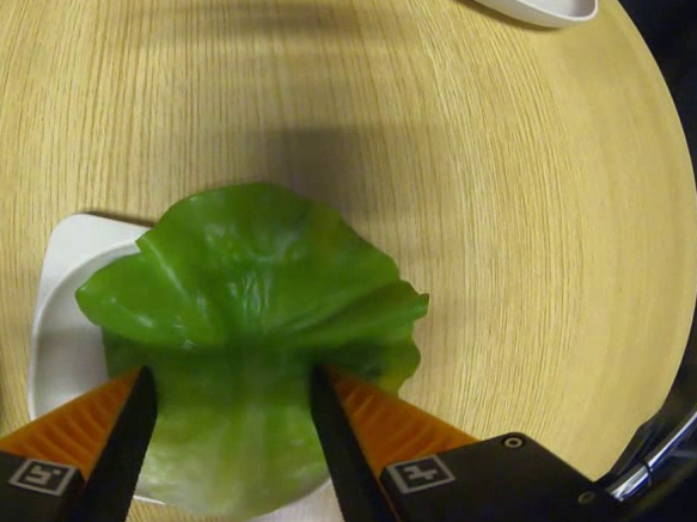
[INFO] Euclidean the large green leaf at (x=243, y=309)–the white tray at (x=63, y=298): 7.2 cm
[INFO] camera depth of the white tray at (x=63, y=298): 12.2 cm
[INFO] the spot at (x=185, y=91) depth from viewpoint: 13.9 cm
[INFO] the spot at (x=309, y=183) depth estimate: 15.4 cm
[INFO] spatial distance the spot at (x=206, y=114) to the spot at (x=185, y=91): 1.6 cm
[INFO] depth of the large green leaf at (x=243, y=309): 13.5 cm
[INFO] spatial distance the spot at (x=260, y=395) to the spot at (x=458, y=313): 9.4 cm
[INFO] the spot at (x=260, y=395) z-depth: 13.8 cm
